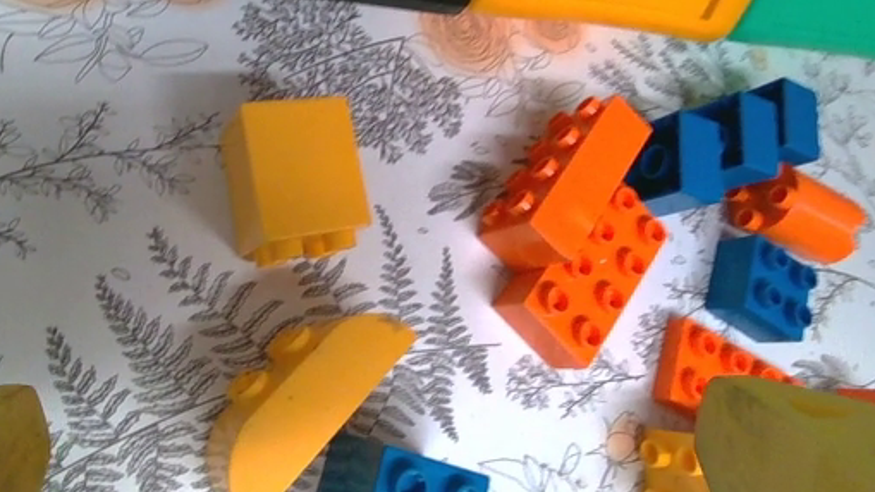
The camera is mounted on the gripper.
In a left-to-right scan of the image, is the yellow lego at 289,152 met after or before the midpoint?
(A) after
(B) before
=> B
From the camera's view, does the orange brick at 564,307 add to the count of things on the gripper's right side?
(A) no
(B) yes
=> B
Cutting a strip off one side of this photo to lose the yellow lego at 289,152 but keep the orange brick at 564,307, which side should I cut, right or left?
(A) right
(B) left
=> B
